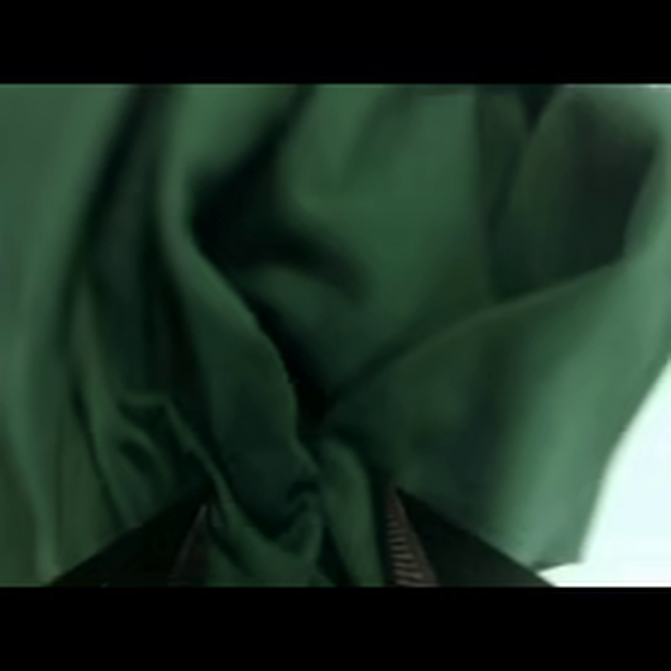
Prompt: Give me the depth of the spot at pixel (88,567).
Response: About 13.6 cm.

